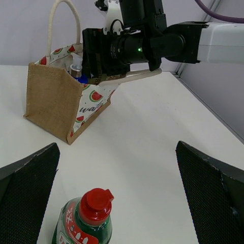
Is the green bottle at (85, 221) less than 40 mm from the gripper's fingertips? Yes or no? No.
